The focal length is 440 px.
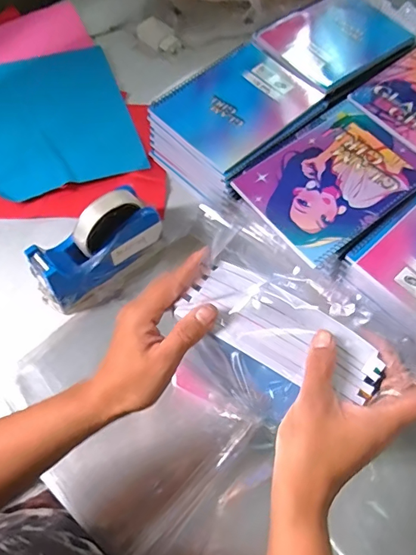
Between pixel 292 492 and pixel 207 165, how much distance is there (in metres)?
0.400

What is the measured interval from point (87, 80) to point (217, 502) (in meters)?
0.629

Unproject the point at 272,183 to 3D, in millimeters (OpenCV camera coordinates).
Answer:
(78, -115, 538)

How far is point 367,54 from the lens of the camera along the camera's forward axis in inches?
25.92

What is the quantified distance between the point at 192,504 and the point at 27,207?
16.82 inches

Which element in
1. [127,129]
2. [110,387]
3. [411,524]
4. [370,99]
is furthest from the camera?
[127,129]

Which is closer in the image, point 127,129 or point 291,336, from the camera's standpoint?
point 291,336

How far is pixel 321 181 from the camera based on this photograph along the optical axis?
54.3 centimetres

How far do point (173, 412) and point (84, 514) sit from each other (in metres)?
0.134

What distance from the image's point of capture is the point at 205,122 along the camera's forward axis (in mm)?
582

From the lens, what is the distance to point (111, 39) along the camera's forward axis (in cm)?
76.2

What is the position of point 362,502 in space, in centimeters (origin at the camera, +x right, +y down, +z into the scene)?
(16.3, 23.7, 46.3)

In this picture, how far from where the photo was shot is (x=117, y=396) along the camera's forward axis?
12.82 inches

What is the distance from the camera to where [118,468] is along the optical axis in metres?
0.472

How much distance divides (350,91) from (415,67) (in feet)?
0.370

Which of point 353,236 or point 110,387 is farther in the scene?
point 353,236

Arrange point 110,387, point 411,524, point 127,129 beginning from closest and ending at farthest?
1. point 110,387
2. point 411,524
3. point 127,129

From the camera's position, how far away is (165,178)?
0.636 meters

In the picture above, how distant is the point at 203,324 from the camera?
320mm

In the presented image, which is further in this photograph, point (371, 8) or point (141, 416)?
point (371, 8)

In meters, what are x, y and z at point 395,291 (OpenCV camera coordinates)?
(0.207, 0.015, 0.485)

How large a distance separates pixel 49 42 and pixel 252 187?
0.467 metres

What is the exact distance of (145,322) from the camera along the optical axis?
12.96 inches
